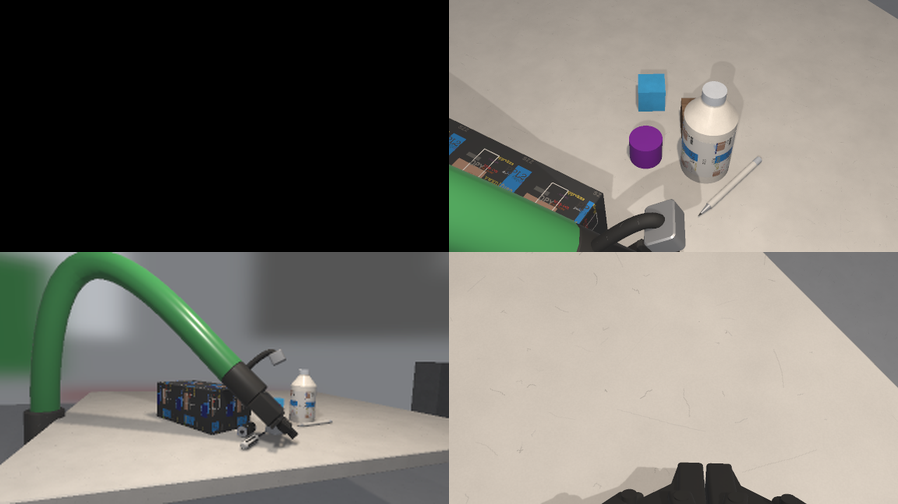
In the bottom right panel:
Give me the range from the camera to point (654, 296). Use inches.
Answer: 8.0 inches
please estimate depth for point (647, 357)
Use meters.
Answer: 0.187 meters
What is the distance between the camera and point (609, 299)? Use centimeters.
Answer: 20.0 centimeters
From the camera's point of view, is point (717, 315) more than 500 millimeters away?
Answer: No
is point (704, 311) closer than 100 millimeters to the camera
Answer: No
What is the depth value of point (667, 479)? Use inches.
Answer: 6.4 inches
